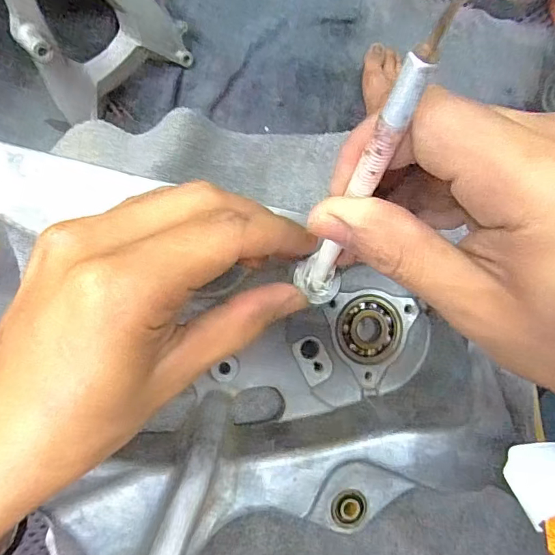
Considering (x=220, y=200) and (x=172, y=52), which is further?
(x=172, y=52)

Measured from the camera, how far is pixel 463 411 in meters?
0.259

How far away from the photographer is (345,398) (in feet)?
1.028

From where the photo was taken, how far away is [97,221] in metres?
0.155

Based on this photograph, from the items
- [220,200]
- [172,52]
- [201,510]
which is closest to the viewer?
[220,200]

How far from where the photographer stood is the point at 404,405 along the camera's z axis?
0.292 metres

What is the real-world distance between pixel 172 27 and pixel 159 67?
65 millimetres

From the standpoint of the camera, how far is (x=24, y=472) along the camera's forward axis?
0.150 metres

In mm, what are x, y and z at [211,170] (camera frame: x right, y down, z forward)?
(-48, -78, 335)

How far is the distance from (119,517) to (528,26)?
3.183ft

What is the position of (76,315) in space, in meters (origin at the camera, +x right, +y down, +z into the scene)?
(-0.058, 0.011, 0.136)

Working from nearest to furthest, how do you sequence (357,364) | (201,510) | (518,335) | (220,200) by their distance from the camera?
(518,335) < (220,200) < (201,510) < (357,364)

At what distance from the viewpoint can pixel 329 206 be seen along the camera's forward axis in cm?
14.4

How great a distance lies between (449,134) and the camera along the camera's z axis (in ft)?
0.386

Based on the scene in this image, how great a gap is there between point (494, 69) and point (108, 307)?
2.866ft

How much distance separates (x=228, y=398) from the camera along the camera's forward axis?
29.7cm

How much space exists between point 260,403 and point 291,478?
64mm

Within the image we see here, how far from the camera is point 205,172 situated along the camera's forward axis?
330mm

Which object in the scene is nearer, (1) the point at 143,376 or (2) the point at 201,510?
(1) the point at 143,376

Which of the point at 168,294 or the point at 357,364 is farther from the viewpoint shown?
the point at 357,364

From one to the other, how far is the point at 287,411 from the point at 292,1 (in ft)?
2.259

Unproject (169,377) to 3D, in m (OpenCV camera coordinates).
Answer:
(-0.037, 0.035, 0.162)

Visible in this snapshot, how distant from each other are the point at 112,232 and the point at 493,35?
0.875 meters
